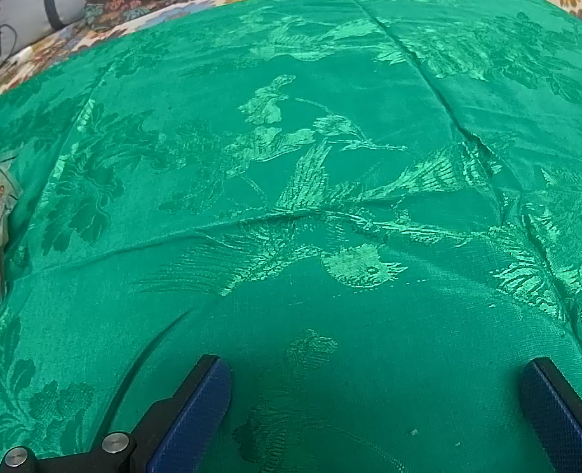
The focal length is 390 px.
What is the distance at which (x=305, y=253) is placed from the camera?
145 mm

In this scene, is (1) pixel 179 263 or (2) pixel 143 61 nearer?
(1) pixel 179 263

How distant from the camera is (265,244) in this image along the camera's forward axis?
0.495 ft

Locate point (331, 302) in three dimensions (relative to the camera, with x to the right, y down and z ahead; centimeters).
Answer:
(1.3, 2.2, 12.9)

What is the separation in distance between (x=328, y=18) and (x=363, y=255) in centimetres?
26.0

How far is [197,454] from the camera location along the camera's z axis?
0.281 ft

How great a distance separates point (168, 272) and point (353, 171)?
8.9 centimetres

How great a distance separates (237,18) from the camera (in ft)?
1.134

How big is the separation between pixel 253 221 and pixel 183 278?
36 millimetres

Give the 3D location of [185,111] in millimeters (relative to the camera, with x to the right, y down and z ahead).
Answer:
(-68, -77, 232)

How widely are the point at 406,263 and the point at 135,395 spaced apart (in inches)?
4.19

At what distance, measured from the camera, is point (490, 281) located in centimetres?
12.2

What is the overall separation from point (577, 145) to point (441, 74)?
0.096 metres

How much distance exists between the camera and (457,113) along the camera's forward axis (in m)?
0.187

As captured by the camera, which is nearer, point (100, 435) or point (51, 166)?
point (100, 435)

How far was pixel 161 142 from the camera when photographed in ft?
0.702

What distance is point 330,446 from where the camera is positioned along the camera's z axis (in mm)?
100

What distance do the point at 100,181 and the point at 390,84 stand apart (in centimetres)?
17.6

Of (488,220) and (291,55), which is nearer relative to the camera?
(488,220)

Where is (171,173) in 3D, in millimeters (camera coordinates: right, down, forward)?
(-62, -32, 193)

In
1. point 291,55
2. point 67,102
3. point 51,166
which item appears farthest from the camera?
point 67,102

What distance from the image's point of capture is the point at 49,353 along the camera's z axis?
13.7 centimetres

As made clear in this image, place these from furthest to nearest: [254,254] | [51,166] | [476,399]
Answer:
[51,166] → [254,254] → [476,399]
